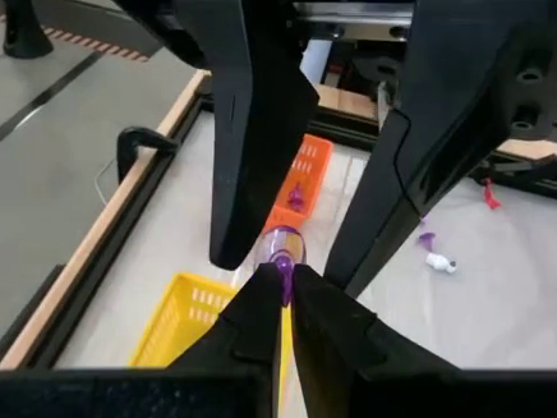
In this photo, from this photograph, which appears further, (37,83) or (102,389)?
(37,83)

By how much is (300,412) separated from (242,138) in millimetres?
302

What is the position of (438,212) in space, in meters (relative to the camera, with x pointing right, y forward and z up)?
(0.214, 0.572, -0.005)

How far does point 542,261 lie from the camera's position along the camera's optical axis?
0.543 metres

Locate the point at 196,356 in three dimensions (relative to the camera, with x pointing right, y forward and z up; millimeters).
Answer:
(-12, 61, -22)

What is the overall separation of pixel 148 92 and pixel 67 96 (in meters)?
0.408

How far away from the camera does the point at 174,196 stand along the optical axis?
0.500 m

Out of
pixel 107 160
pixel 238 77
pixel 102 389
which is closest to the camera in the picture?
pixel 102 389

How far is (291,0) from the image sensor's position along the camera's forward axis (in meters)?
0.129

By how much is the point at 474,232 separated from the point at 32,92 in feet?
7.082

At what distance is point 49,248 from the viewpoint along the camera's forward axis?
136.8 centimetres

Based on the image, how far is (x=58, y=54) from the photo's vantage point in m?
2.283

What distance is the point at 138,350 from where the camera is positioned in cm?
30.0

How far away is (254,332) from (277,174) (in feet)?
0.249

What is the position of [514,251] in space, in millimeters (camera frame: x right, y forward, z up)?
(299, 547, -54)

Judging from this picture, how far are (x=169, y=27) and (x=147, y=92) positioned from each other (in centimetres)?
217.9

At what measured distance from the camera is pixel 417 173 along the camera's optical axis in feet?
0.315

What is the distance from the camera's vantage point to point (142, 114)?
2020 mm

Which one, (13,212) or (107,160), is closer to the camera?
(13,212)

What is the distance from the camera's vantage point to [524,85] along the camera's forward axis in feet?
0.322

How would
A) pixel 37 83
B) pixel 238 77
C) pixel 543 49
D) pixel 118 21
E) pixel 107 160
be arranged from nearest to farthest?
1. pixel 543 49
2. pixel 238 77
3. pixel 107 160
4. pixel 37 83
5. pixel 118 21

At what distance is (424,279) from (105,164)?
155.6 cm

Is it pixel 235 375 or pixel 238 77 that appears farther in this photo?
pixel 238 77
